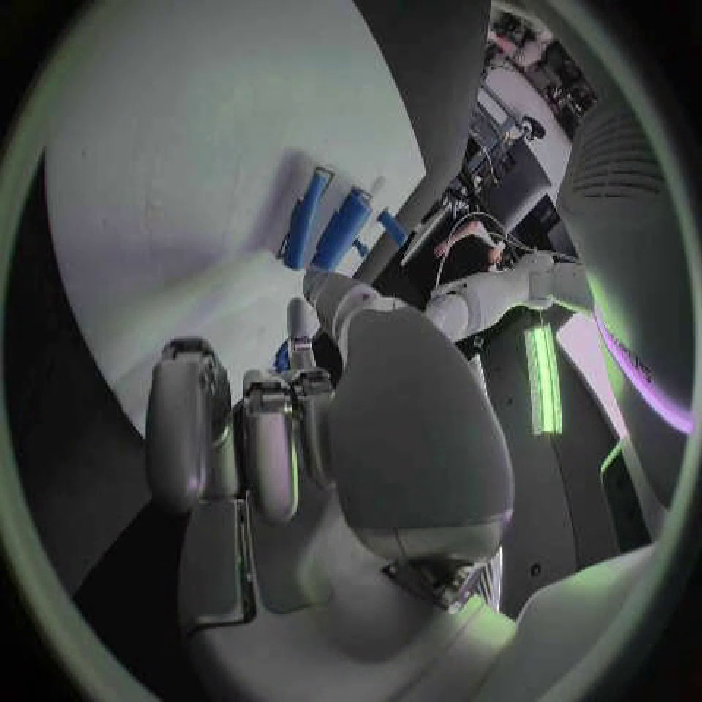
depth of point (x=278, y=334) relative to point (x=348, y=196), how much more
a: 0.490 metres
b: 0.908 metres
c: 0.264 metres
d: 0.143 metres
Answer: d: 0.143 metres
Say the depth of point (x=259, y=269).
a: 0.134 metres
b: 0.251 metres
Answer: a: 0.134 metres
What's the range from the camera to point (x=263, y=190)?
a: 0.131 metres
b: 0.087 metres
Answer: b: 0.087 metres
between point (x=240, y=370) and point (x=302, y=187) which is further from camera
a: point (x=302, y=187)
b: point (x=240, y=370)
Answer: b: point (x=240, y=370)
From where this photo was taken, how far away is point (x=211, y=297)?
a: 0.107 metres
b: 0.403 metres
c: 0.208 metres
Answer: a: 0.107 metres
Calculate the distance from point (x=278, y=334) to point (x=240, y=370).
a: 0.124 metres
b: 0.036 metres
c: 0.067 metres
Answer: c: 0.067 metres
